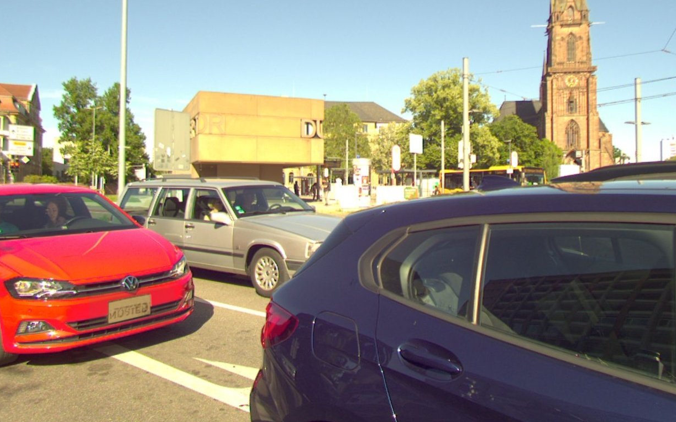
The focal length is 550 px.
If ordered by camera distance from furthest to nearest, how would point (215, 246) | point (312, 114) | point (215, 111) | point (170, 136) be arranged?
1. point (312, 114)
2. point (215, 111)
3. point (170, 136)
4. point (215, 246)

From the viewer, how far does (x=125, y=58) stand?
1618 centimetres

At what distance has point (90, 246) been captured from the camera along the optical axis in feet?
16.0

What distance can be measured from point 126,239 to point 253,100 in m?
34.6

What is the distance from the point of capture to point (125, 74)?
53.2 feet

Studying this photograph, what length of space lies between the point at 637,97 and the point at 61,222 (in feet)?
101

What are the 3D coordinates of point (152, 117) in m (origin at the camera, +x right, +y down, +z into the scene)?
(-4.86, -2.41, 14.37)

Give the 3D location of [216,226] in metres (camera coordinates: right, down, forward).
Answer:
(-1.62, 0.19, 7.40)

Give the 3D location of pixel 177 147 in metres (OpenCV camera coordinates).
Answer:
(-4.40, -1.71, 15.13)

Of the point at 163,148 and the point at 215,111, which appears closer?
the point at 163,148

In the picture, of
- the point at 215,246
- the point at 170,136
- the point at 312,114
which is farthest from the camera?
the point at 312,114

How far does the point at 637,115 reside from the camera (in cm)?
2952

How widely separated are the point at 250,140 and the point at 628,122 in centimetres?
2379

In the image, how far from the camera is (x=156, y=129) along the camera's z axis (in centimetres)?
1454

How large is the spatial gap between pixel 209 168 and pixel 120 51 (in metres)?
25.5

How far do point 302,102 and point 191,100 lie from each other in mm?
8171

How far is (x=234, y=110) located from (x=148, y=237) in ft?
111

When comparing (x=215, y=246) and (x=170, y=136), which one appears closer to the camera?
(x=215, y=246)

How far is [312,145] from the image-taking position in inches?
1588

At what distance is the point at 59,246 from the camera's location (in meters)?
4.69

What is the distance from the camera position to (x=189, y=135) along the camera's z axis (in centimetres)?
1545

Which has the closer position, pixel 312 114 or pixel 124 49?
pixel 124 49

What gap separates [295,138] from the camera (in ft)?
131
